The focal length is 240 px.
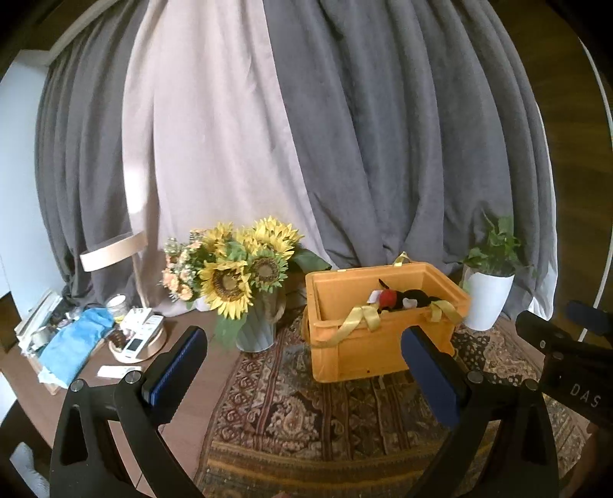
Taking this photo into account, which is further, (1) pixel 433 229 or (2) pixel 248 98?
(1) pixel 433 229

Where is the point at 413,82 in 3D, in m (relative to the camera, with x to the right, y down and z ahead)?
(0.242, -0.391, 0.366)

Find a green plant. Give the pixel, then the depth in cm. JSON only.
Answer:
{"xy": [489, 291], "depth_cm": 39.4}

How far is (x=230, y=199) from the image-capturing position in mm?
529

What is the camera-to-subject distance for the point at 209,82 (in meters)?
0.407

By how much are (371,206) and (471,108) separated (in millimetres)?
364

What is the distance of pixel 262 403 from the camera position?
351mm

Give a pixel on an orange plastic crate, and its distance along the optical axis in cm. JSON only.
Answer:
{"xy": [356, 353], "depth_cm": 37.2}

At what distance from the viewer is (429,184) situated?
44.3cm

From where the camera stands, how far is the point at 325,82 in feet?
1.277

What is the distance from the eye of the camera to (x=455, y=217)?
0.530 meters

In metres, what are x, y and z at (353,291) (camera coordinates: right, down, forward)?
(0.109, 0.069, 0.509)

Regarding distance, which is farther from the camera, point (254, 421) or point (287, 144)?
point (287, 144)

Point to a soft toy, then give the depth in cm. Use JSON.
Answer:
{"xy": [402, 298], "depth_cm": 43.2}

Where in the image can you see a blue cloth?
(77, 341)

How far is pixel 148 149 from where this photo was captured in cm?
47.0

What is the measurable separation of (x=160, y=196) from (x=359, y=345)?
1.880 ft

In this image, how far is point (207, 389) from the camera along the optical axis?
37.8 cm

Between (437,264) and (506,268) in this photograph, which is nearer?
(506,268)

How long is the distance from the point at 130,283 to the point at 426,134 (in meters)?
0.896

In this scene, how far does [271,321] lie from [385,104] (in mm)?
534
